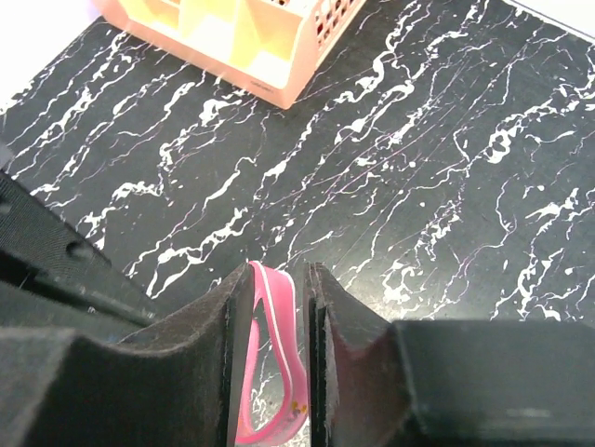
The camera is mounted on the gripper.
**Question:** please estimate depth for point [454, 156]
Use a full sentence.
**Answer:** Point [454, 156] sits 16.1 in from the camera.

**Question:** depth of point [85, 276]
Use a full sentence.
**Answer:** Point [85, 276] sits 6.0 in from the camera.

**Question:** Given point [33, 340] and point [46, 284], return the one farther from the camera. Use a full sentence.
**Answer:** As for point [33, 340] and point [46, 284], the farther away is point [46, 284].

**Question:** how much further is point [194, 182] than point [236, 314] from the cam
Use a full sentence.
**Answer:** From the viewpoint, point [194, 182] is farther than point [236, 314] by approximately 13.4 in.

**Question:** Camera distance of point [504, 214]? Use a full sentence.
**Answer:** Along the camera's viewing axis, point [504, 214] is 15.1 in out.

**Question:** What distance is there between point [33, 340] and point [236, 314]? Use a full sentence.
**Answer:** As the crow flies, point [33, 340] to point [236, 314] is 2.7 in.

